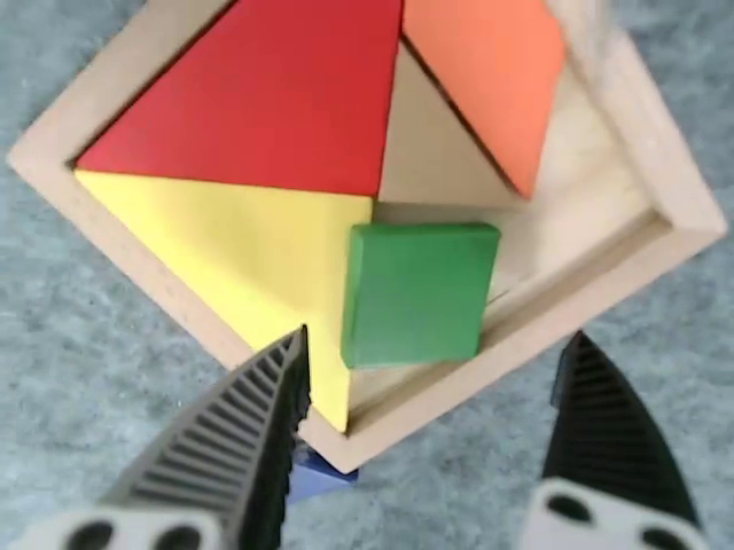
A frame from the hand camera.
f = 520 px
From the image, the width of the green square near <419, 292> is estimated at 3.5 cm.
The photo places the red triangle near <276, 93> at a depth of 11.4 cm.
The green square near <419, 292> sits 12.8 cm from the camera.
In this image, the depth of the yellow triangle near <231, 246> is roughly 12.8 cm.
